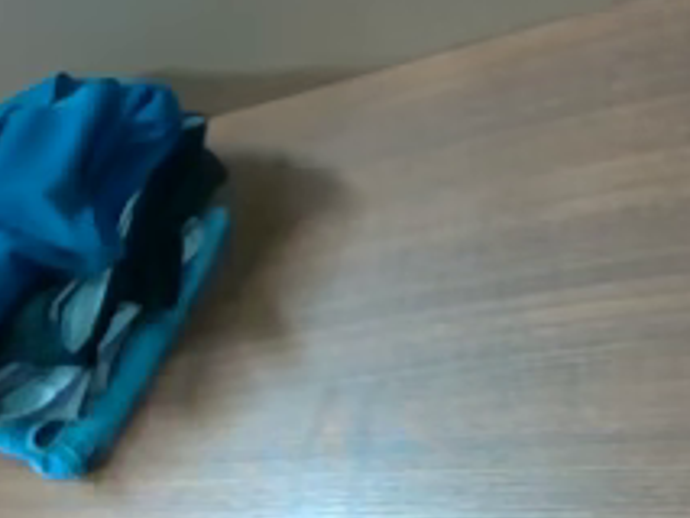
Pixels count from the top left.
Measured from the camera, the spot at 238,412 is 68.9 centimetres away.
Depth-wise, the spot at 636,134 exceeds the spot at 591,406 by 9.4 centimetres.
The spot at 95,267 appears at a camera distance of 68.8 centimetres.
The z-distance from the camera to the spot at 490,344 is 60.3 centimetres.
The depth at the spot at 471,37 is 77.4 centimetres.
The distance of the spot at 633,276 from the spot at 490,344 is about 8.9 centimetres.
